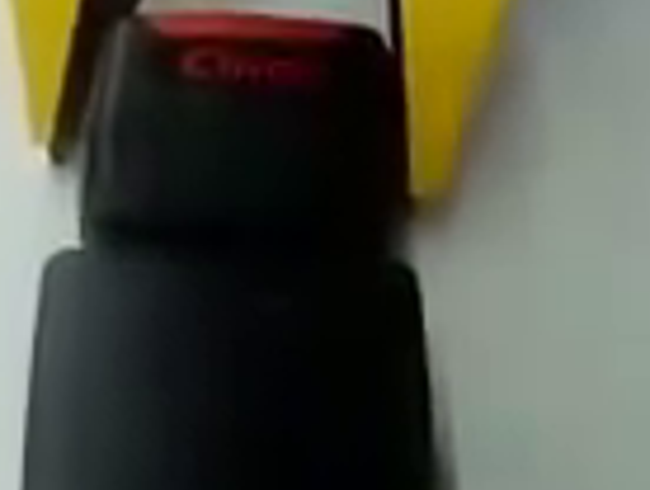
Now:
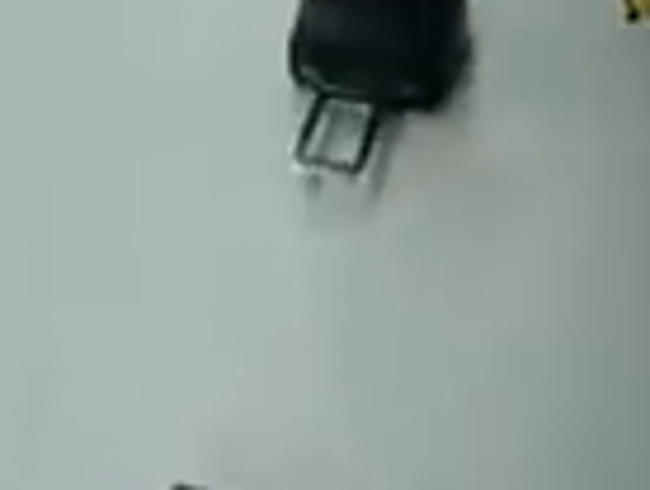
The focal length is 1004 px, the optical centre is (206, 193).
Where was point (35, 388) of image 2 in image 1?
out of view
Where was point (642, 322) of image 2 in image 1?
out of view
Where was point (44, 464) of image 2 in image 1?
out of view
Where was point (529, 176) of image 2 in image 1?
out of view
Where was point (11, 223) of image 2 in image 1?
out of view
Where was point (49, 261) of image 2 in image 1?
out of view
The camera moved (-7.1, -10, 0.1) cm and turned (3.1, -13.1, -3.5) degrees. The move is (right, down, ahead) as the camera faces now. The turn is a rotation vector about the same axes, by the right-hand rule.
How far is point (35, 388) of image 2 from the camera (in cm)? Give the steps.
In image 1: out of view, so can't triangulate
Depth by eye ≈ 24.6 cm
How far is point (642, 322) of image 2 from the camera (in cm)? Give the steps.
In image 1: out of view, so can't triangulate
Depth by eye ≈ 24.4 cm
